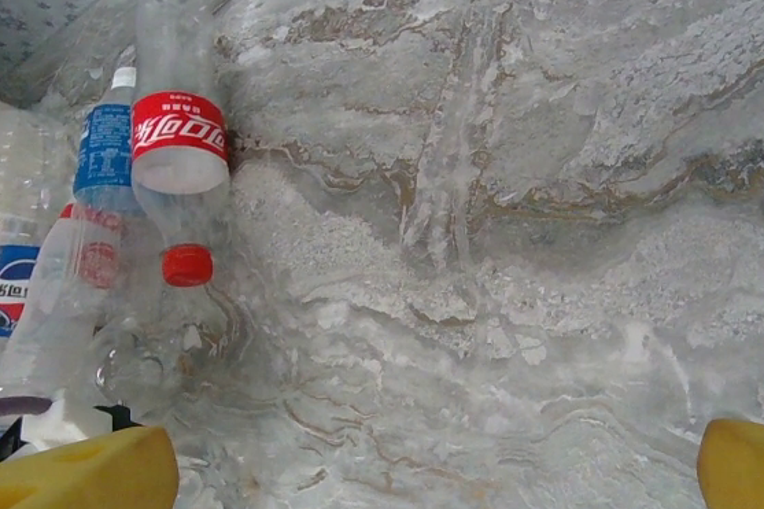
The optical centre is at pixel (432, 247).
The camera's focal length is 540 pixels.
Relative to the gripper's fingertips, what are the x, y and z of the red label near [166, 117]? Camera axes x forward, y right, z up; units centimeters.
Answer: (26.3, -17.9, 12.3)
